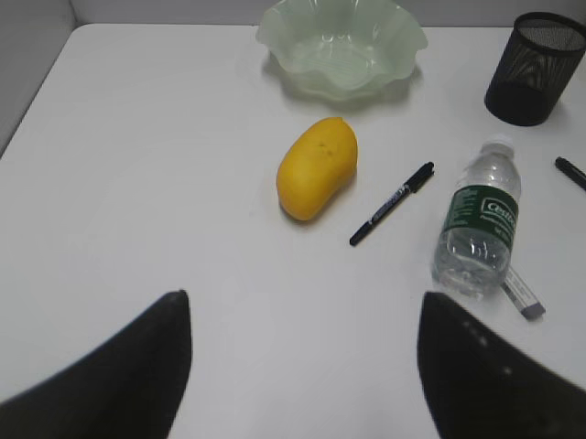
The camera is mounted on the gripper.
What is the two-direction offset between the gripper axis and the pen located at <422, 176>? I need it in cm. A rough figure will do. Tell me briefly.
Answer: Go 13 cm right and 7 cm down.
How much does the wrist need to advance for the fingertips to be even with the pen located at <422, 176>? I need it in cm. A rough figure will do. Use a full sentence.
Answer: Along the gripper's pointing direction, the pen located at <422, 176> lies ahead of the fingertips by 36 cm.
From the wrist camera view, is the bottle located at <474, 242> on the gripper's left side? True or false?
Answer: false
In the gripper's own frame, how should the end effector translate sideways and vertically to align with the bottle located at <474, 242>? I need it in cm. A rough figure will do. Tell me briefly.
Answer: The gripper should go 15 cm right and 9 cm down.
